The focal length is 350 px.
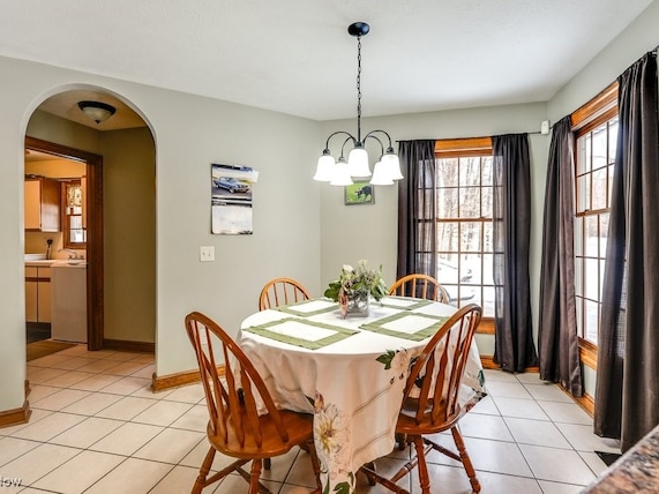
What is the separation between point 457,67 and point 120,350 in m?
4.32

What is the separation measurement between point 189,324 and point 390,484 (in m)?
1.16

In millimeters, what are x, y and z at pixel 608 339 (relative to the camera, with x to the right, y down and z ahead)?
(1708, 568, 2185)

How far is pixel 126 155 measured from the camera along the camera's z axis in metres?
3.88

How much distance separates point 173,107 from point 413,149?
2192 millimetres

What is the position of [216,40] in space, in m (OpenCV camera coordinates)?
(-0.72, -1.31, 2.25)

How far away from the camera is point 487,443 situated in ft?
7.11

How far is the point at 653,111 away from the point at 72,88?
3.74 meters

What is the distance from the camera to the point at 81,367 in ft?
11.2

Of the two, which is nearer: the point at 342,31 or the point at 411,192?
the point at 342,31

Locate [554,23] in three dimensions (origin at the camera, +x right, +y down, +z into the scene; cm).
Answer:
(131, -130, 207)

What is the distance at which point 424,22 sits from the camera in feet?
6.76

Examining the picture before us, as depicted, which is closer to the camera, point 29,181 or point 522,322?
point 522,322

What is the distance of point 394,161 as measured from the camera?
2.11m

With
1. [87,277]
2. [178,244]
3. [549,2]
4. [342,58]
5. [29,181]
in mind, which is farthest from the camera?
[29,181]

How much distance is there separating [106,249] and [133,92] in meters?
1.93

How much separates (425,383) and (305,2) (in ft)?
6.54

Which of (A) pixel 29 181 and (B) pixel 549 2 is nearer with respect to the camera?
(B) pixel 549 2

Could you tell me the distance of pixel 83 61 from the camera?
8.17 ft

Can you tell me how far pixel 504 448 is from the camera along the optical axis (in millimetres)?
2113

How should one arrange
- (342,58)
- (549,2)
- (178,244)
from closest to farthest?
1. (549,2)
2. (342,58)
3. (178,244)

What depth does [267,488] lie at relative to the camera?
170 centimetres

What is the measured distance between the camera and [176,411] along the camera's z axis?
257 centimetres
